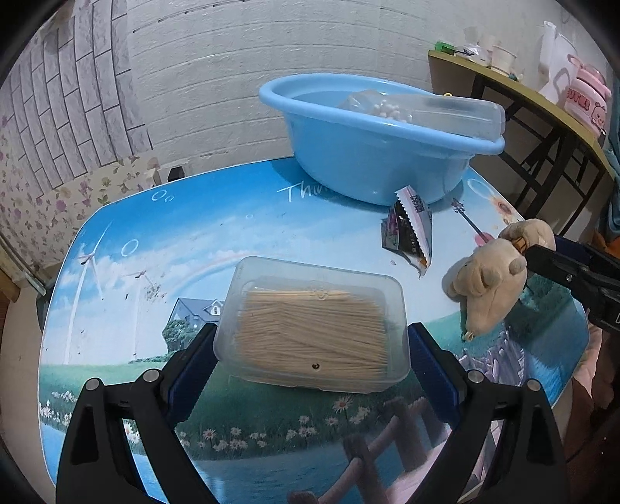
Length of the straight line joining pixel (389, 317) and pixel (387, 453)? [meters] ~0.077 m
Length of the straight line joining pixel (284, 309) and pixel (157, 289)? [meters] ~0.114 m
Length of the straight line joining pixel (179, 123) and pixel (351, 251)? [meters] ~0.666 m
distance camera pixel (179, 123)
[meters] ~0.527 m
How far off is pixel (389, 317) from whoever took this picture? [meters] ~0.106 m
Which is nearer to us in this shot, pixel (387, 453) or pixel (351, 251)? pixel (387, 453)
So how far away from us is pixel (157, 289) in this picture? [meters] ~0.151 m
